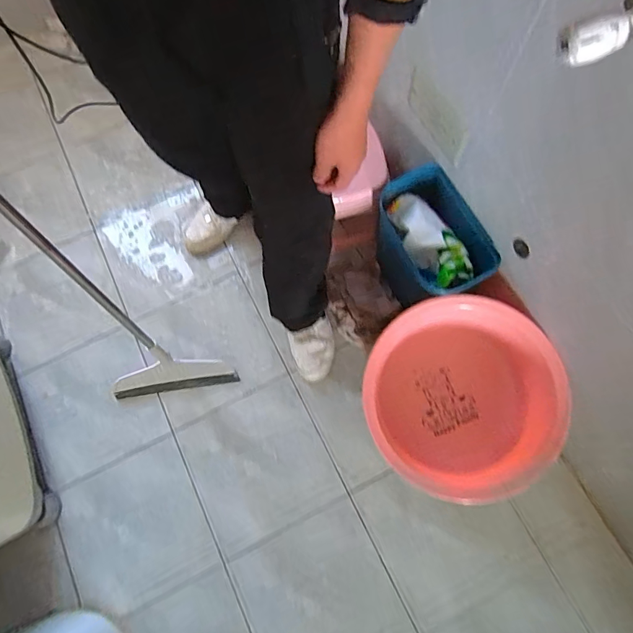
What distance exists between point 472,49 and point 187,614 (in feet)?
3.75

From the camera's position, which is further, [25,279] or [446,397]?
[25,279]

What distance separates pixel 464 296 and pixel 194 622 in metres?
0.83

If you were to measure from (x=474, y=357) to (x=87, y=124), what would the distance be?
1210mm

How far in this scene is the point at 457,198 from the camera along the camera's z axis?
2.725ft

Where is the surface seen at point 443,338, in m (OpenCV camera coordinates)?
(0.265, 0.046, 0.884)

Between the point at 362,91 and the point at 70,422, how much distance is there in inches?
36.87

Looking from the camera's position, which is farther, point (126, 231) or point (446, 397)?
point (126, 231)

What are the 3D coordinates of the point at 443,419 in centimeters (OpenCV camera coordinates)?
(26.4, 21.5, 88.1)

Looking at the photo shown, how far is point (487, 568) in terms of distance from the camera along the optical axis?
2.831 ft

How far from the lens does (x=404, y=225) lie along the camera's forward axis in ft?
2.86

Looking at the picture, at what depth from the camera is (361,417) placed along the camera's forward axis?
3.183 ft

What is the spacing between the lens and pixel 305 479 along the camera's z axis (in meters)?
0.93

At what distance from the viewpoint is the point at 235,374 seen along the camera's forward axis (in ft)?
3.29

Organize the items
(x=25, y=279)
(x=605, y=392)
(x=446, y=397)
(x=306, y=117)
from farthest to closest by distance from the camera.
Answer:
(x=25, y=279) → (x=446, y=397) → (x=605, y=392) → (x=306, y=117)

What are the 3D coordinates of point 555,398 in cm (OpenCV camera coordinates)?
(44.7, 15.4, 79.1)

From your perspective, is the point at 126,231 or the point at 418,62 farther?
the point at 126,231

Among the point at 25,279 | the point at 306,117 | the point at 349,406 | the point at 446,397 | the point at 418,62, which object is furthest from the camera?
the point at 25,279

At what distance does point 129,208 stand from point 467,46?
35.28 inches

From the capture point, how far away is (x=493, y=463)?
869mm

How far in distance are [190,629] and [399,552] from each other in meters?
0.45

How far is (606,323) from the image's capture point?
622 mm

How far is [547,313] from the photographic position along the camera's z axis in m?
0.74
